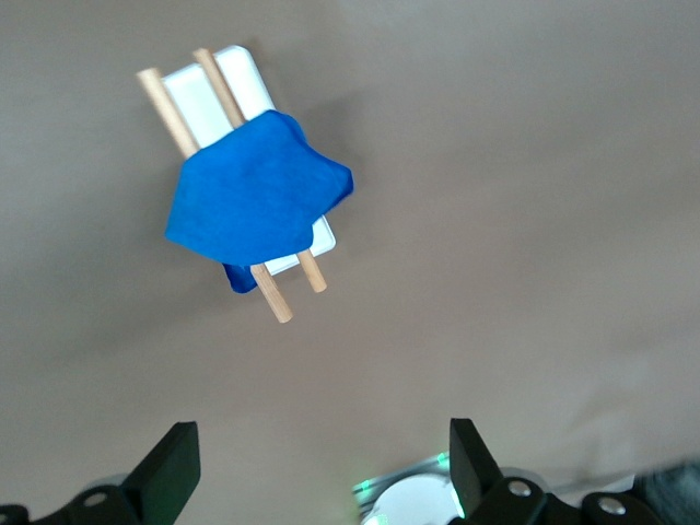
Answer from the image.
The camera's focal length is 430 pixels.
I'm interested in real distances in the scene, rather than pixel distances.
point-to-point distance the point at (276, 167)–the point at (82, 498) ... 300 mm
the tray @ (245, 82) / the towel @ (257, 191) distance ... 151 mm
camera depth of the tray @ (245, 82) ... 432 mm
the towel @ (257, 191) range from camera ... 355 mm
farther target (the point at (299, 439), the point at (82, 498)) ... the point at (299, 439)
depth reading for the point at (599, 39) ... 483 mm
